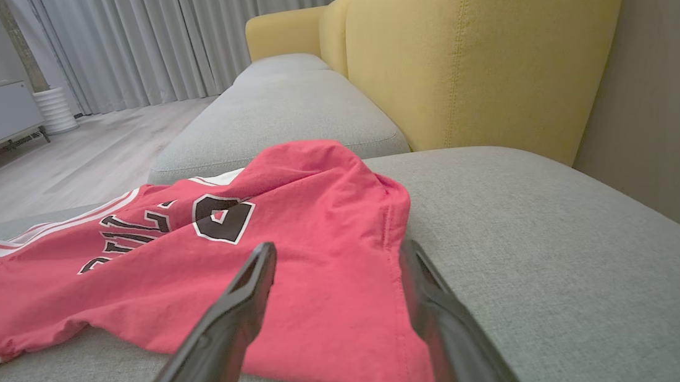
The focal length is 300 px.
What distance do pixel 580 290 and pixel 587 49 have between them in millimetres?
509

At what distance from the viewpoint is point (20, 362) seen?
0.166m

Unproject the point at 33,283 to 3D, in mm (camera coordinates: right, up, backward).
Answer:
(-238, -71, -216)

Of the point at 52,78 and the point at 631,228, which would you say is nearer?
the point at 631,228

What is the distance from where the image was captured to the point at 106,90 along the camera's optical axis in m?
3.260

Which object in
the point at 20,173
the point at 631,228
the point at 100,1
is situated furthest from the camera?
the point at 100,1

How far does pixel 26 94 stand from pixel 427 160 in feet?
10.355

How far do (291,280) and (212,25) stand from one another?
3.668 meters

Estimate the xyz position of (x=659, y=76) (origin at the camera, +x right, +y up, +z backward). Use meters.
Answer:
(0.504, 0.181, -0.485)

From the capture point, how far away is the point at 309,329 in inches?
6.78

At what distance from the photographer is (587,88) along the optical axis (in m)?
0.555

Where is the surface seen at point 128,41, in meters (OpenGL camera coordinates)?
(-2.123, 1.508, -3.125)

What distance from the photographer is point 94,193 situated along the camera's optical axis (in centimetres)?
136.5

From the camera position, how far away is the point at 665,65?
1.556ft

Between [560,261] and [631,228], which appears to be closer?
[560,261]

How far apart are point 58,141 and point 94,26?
4.442 feet

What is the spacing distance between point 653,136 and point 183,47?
3.718m

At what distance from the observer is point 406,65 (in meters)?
0.692

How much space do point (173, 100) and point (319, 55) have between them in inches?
72.50

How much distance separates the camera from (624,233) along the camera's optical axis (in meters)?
0.248

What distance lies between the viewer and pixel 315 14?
254.7 cm

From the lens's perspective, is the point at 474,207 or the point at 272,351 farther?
the point at 474,207

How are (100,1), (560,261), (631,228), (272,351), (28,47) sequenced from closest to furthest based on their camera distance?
1. (272,351)
2. (560,261)
3. (631,228)
4. (28,47)
5. (100,1)
